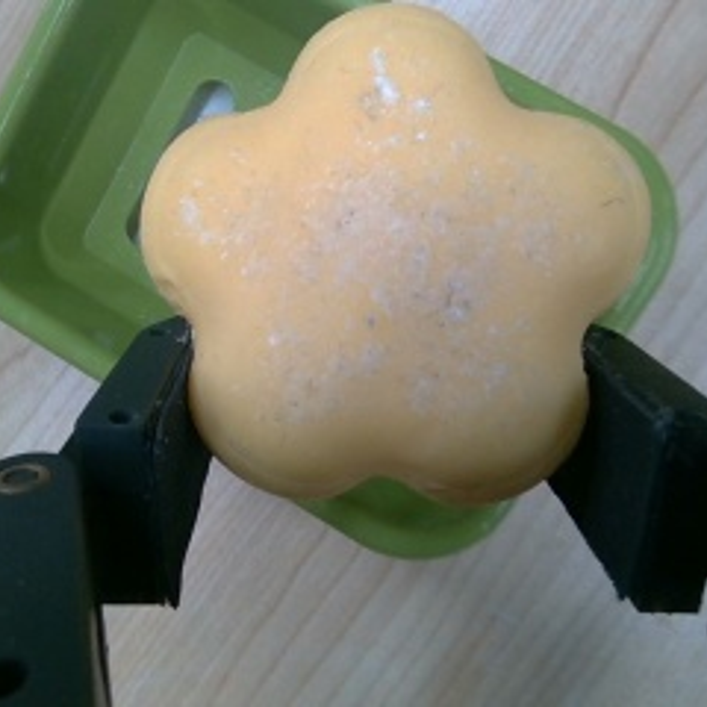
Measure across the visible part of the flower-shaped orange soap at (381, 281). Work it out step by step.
True size ~ 5.4 cm
Endpoints: (242, 473), (511, 104)
Apparent size = sqrt((511 - 242)**2 + (473 - 104)**2) = 457 px
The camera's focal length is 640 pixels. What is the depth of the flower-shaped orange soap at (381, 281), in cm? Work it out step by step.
Distance = focal length * true size / apparent size = 640 * 5.4 / 457 = 7.6 cm
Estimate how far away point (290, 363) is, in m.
0.075
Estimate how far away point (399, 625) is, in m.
0.164
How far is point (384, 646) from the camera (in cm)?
16.5
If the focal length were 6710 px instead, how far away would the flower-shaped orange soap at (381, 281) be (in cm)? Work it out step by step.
Distance = focal length * true size / apparent size = 6710 * 5.4 / 457 = 79.3 cm
